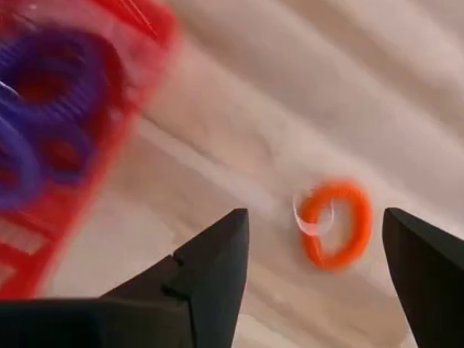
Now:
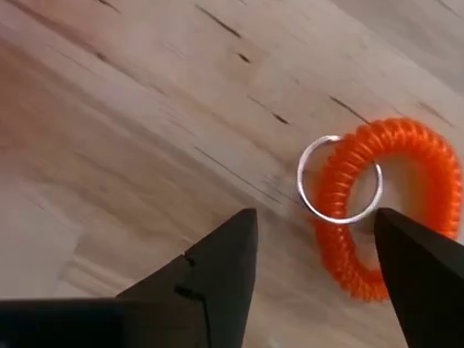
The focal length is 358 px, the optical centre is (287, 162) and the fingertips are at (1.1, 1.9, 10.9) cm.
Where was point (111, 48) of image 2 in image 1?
[205, 148]
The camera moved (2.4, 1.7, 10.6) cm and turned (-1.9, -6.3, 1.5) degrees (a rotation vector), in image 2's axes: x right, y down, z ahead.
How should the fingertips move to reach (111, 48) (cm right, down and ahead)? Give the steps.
Match in image 1: (205, 148)
Lens distortion: small
Without the rotation = (205, 148) rotated by (1.9, 6.3, -1.5) degrees = (245, 138)
Parallax in x = 245 - 111 = 134 px
Pixels from centre = 245 - 287 = -42 px
Depth = (focal length * move right - pixels from centre * move ahead) / parallax = (358 * 2.4 - (-42) * 10.6) / 134 = (859.2 - (-445.2)) / 134 = 1304.4 / 134 = 9.7 cm
Right of the camera = (x - centre x) * depth / focal length = (111 - 287) * 9.7 / 358 = -4.8 cm
Down from the camera = (y - centre y) * depth / focal length = (48 - 162) * 9.7 / 358 = -3.1 cm
Offset = (right, down, depth) - fingertips = (-4.8, -3.1, 9.7) - (1.1, 1.9, 10.9) = (-5.9, -5.0, -1.2) cm
Between the fingers? no
